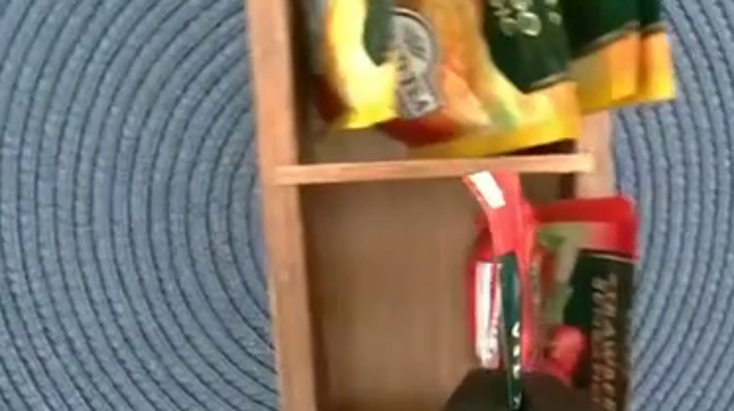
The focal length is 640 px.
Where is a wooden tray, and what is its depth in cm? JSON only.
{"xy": [370, 211], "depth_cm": 18.1}
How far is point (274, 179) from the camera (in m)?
0.14
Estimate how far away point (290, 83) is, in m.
0.14
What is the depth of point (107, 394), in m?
0.19
